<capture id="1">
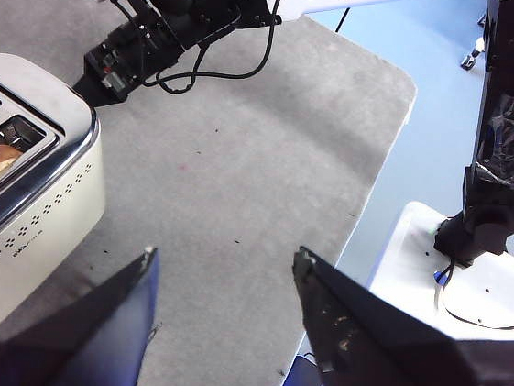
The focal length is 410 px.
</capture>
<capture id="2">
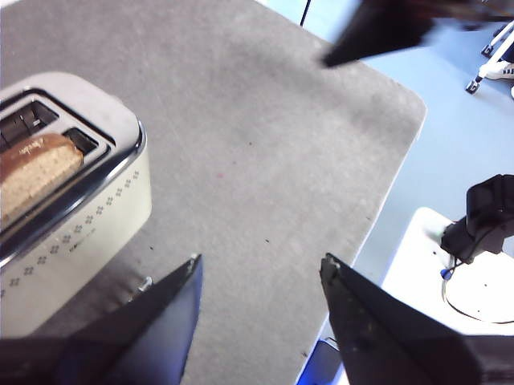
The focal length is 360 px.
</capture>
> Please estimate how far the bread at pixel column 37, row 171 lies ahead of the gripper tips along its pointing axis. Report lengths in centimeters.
17.1 centimetres ahead.
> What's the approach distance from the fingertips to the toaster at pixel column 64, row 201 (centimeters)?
Roughly 19.0 centimetres.
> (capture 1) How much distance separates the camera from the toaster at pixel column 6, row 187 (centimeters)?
Around 33.3 centimetres.
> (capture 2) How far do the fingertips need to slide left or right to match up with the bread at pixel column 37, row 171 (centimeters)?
Roughly 18.4 centimetres to the left.
